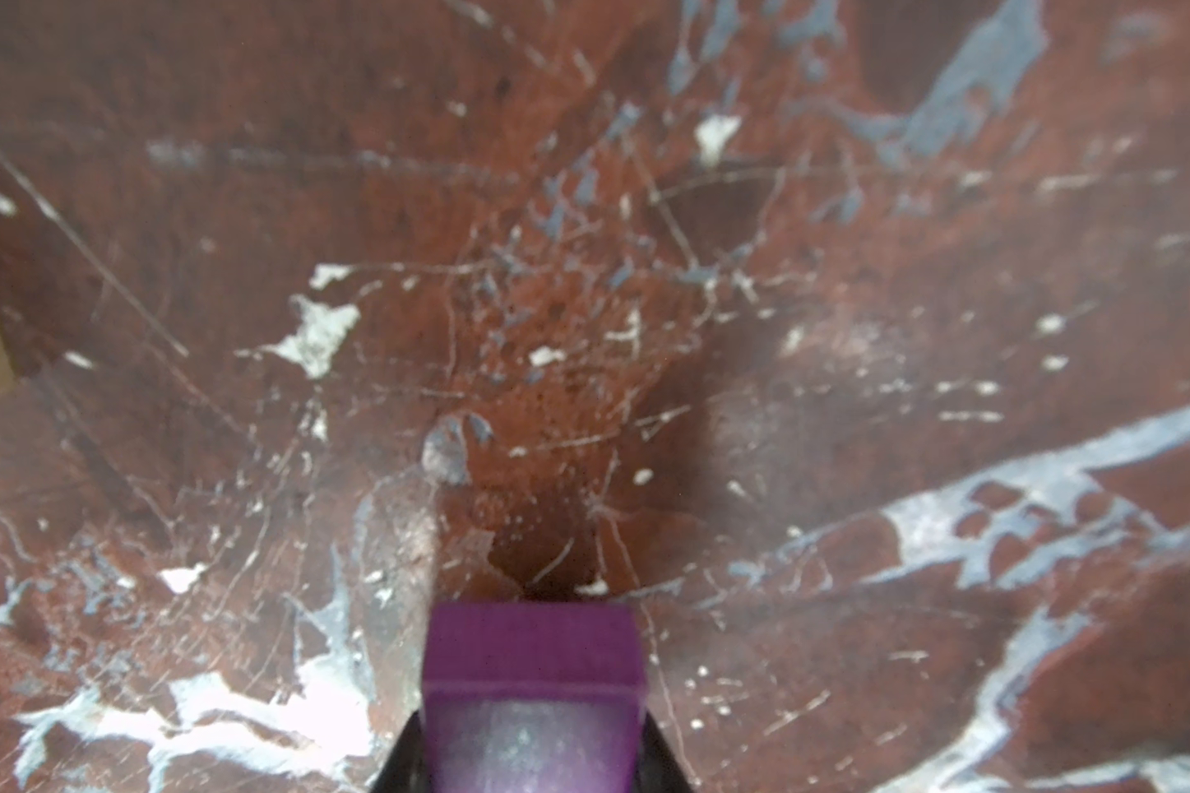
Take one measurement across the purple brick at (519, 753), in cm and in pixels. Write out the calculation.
True span ≈ 2.9 cm
Opposite edges: (428, 753), (635, 753)
Span in pixels = 635 - 428 = 207 px
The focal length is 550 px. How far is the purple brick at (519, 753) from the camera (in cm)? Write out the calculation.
Depth = focal length * true span / span in pixels = 550 * 2.9 / 207 = 7.7 cm
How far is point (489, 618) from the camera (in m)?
0.079
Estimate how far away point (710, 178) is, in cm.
6.2
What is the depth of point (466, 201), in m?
0.064
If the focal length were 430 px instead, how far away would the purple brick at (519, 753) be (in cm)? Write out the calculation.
Depth = focal length * true span / span in pixels = 430 * 2.9 / 207 = 6.0 cm
